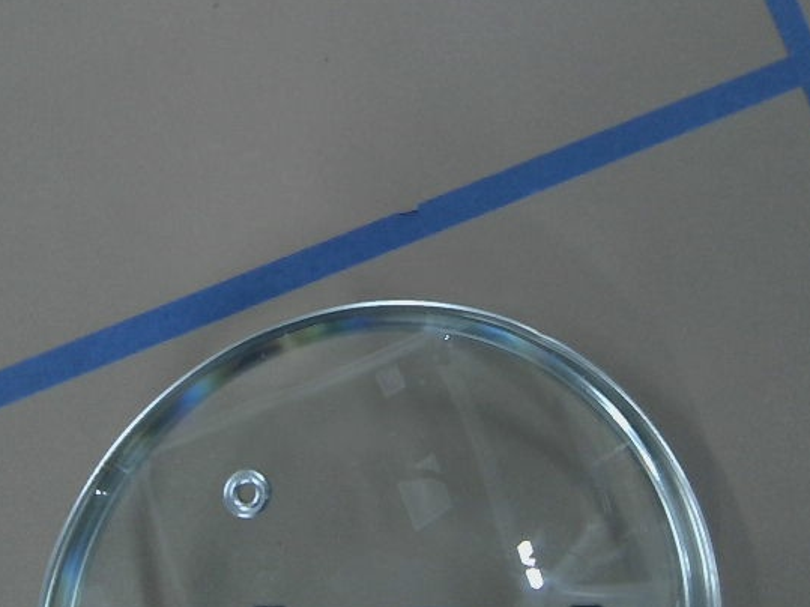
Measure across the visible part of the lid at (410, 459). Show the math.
Physical size ~ 16.3 cm
Edges: (104, 459), (673, 459)
Size in the image = 673 - 104 = 569 px
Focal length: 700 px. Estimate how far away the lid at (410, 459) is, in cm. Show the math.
Depth = focal length * physical size / size in the image = 700 * 16.3 / 569 = 20.1 cm
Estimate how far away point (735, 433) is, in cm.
21.3
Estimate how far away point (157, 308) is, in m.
0.20
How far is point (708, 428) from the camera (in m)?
0.21
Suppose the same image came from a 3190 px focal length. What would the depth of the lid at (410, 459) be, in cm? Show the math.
Depth = focal length * physical size / size in the image = 3190 * 16.3 / 569 = 91.4 cm
